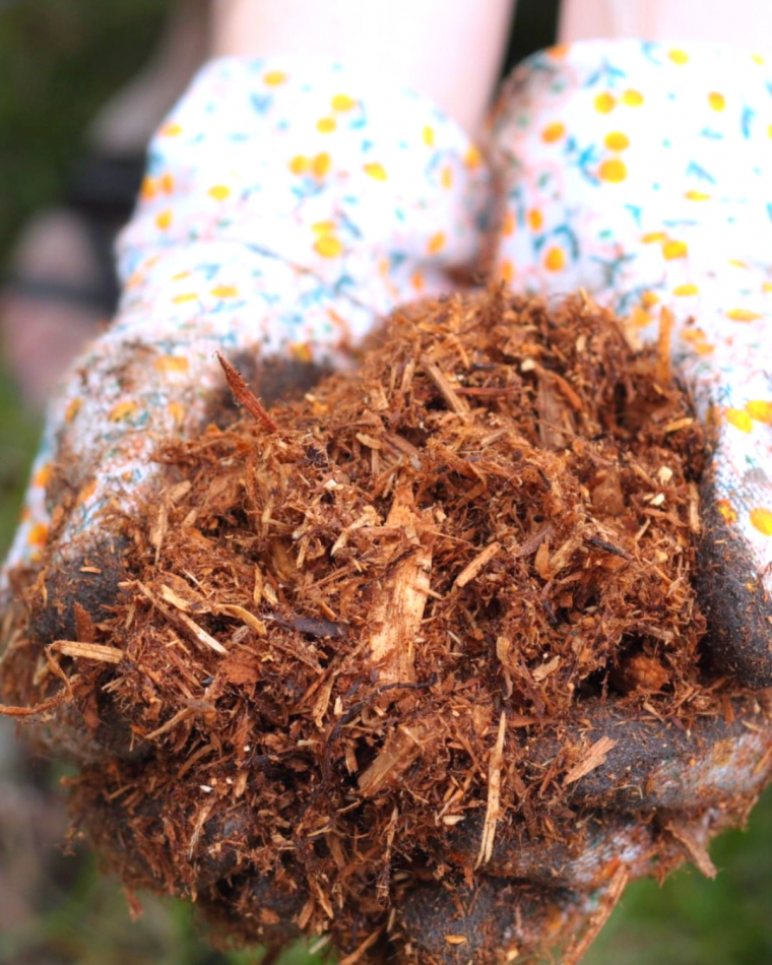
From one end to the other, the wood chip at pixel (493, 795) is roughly 3.4 centimetres.
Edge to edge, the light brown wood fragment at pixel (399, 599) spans 1.1 centimetres.
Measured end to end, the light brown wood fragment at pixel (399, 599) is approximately 4.2 centimetres.
